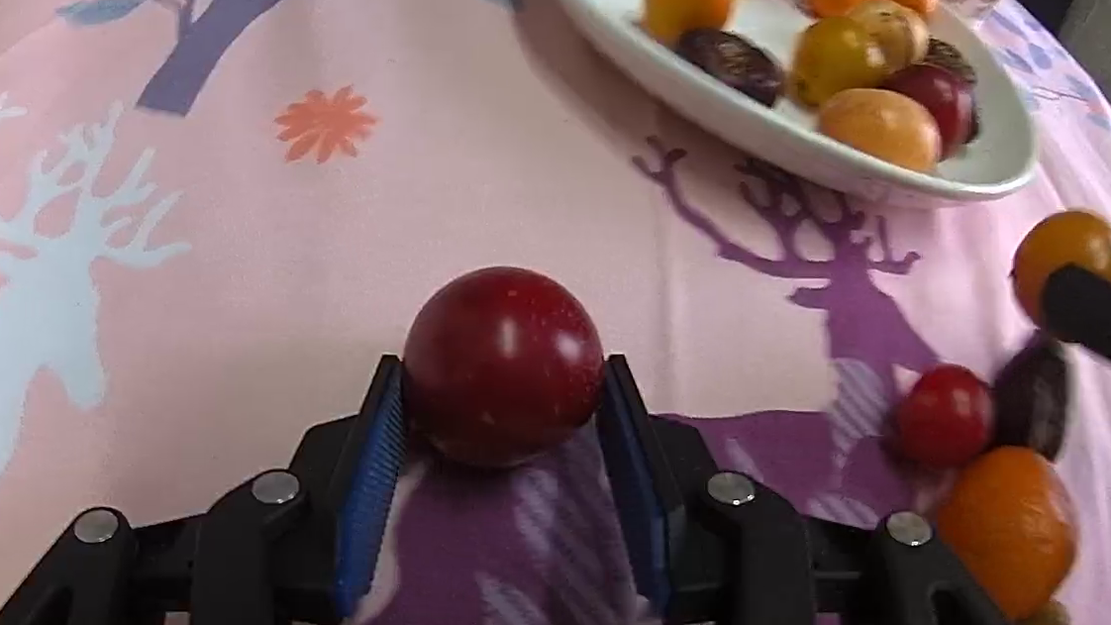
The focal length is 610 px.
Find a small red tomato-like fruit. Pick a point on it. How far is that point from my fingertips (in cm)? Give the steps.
Where the fingertips would meet: pixel (498, 381), depth ≈ 13.1 cm
Small red tomato-like fruit: pixel (501, 351), depth ≈ 9.9 cm
Ahead = object depth - fingertip depth = 9.9 - 13.1 = -3.2 cm
Right of the fingertips ≈ 0.0 cm
Down from the fingertips ≈ -1.4 cm
Straight-line distance = √(ahead² + right² + down²) = √((-3.2)² + 0.0² + (-1.4)²) = 3.5 cm
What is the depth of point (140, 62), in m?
0.196
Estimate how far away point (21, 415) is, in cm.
10.8
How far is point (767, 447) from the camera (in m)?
0.132
